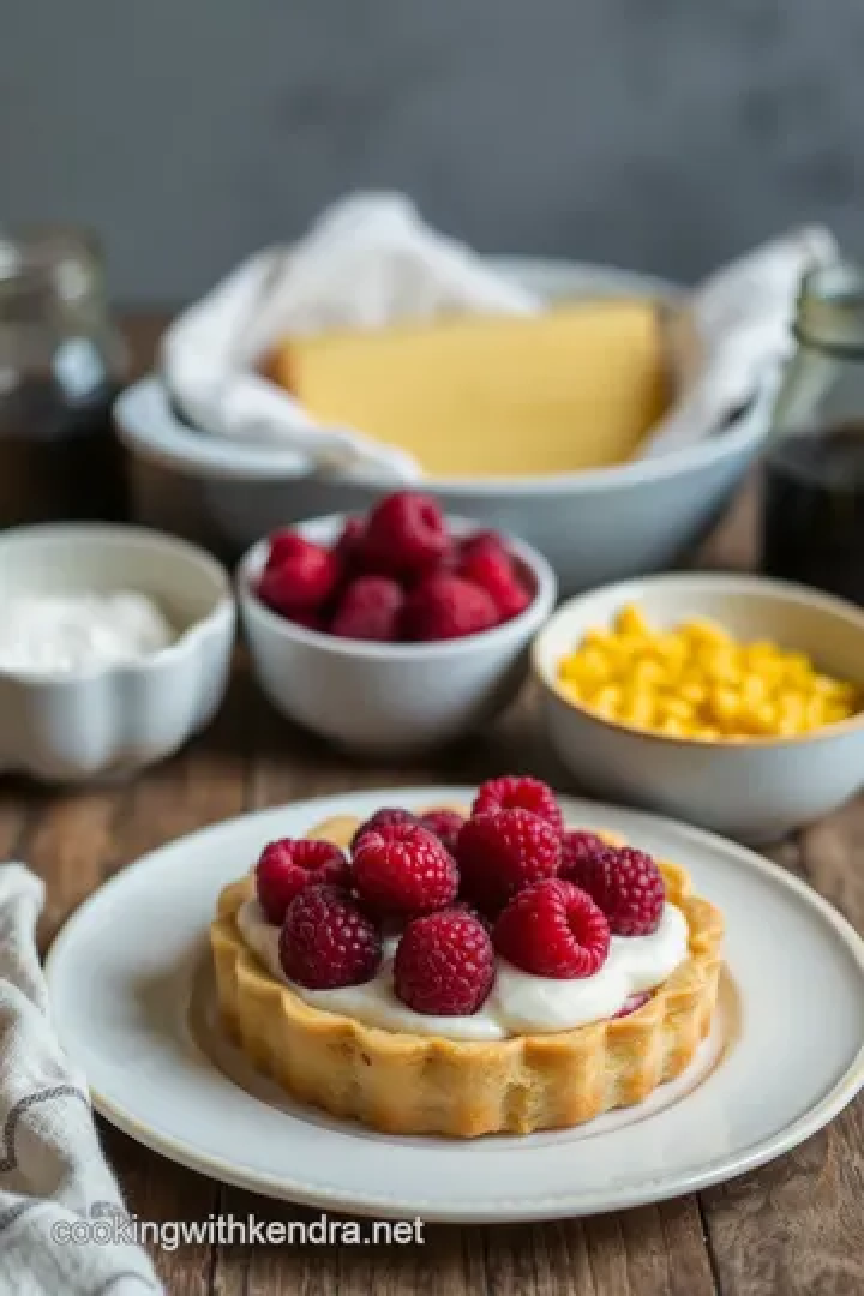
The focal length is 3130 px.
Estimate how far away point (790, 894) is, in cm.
77.9
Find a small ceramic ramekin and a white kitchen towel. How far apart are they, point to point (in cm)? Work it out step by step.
Small ceramic ramekin: pixel (390, 670), depth ≈ 83.8 cm
White kitchen towel: pixel (426, 286), depth ≈ 100.4 cm
Difference across the image ≈ 12.2 cm
Depth difference = 100.4 − 83.8 = 16.6 cm
Total distance = √(difference across the image² + depth difference²) = √(12.2² + 16.6²) = 20.6 cm
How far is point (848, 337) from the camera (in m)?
0.893
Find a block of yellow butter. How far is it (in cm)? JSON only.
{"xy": [490, 387], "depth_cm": 95.6}
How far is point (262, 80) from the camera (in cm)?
124.2
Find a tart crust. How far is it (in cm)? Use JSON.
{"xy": [462, 1064], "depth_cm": 69.8}
